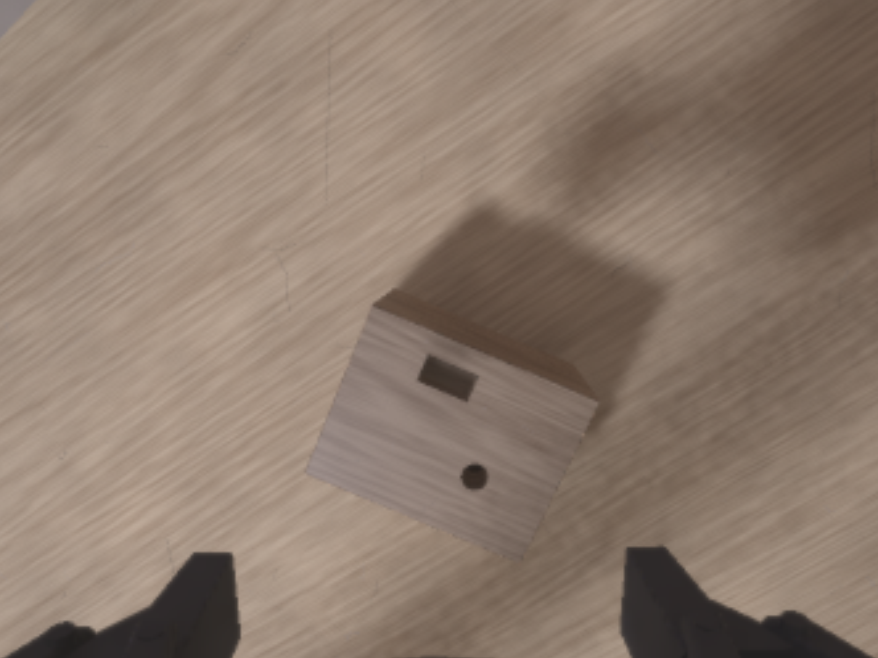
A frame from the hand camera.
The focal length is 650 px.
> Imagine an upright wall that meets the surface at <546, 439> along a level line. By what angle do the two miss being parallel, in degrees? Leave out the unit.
90
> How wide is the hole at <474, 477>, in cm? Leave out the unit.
1
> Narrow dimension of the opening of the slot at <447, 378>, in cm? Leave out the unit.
1
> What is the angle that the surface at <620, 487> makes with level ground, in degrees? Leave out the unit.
0
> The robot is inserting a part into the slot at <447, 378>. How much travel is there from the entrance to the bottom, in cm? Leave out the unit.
1
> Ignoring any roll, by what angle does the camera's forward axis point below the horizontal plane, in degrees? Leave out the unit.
81
